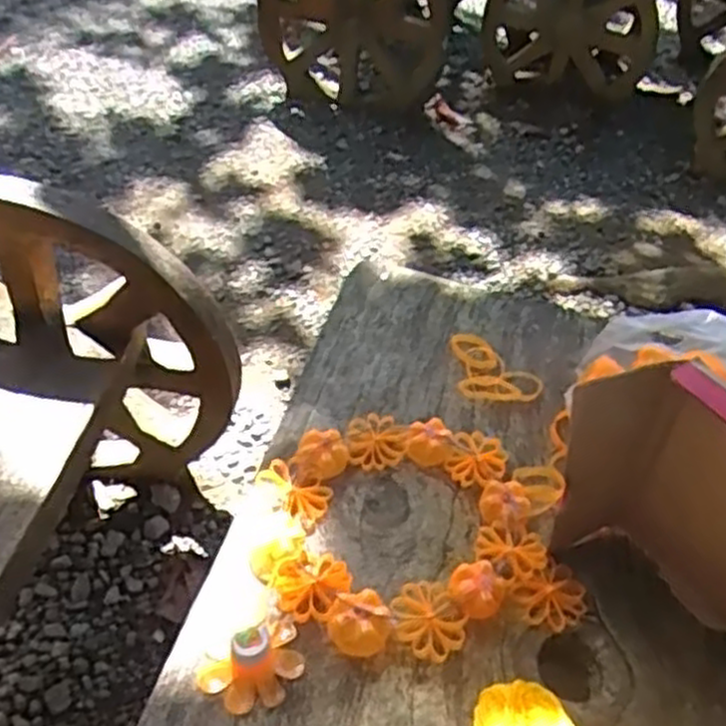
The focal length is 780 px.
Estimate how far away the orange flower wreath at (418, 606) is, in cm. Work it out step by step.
Endpoints: (196, 686), (582, 586)
True size: about 36.2 cm
Size in pixels = sqrt((582 - 196)^2 + (686 - 586)^2) = 399 px
Depth = focal length * true size / size in pixels = 780 * 36.2 / 399 = 70.8 cm
